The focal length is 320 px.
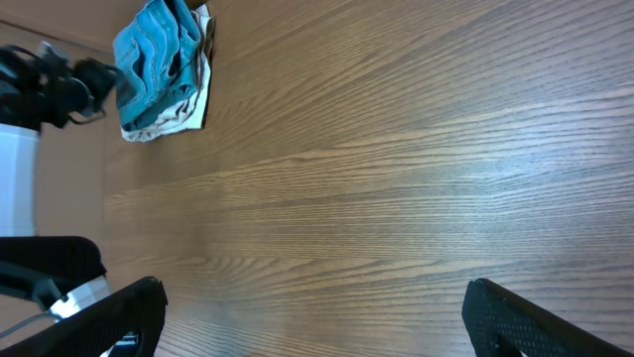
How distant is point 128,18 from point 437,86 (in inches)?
28.89

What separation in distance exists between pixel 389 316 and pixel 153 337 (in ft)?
1.220

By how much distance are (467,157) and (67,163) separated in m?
0.977

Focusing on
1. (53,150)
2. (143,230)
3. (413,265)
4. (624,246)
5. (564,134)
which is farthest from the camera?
(53,150)

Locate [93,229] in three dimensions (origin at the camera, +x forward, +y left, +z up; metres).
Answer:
(0.893, 0.618, -0.148)

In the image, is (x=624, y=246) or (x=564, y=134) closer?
(x=624, y=246)

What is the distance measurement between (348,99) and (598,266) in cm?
33.7

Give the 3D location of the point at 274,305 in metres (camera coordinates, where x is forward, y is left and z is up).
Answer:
(0.516, 0.063, -0.208)

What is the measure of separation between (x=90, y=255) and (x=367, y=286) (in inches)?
14.87

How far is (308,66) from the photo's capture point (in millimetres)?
514

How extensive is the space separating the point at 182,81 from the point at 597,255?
26.34 inches

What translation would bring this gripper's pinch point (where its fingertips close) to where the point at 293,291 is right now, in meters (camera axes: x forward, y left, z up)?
(0.401, 0.031, -0.141)

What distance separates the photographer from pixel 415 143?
1.328ft

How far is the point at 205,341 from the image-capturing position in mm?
608

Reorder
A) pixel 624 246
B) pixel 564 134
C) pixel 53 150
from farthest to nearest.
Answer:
pixel 53 150, pixel 564 134, pixel 624 246

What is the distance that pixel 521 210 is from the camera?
334 millimetres

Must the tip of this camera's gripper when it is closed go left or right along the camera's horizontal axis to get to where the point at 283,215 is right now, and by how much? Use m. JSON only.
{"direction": "left", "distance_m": 0.049}

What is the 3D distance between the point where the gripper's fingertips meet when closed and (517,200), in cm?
32.4

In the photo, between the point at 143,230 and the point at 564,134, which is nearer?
the point at 564,134

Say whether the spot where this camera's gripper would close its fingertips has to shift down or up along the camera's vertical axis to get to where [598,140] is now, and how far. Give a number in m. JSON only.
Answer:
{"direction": "up", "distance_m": 0.070}

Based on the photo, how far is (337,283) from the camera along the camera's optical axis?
453 millimetres

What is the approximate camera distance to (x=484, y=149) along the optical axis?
0.359 metres

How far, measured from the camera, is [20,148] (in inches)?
17.38

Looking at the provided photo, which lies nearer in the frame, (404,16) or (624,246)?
(624,246)

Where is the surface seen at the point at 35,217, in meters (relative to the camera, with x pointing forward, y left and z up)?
(0.423, 0.371, -0.054)

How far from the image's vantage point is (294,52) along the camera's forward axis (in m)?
0.533

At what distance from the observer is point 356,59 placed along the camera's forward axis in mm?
465
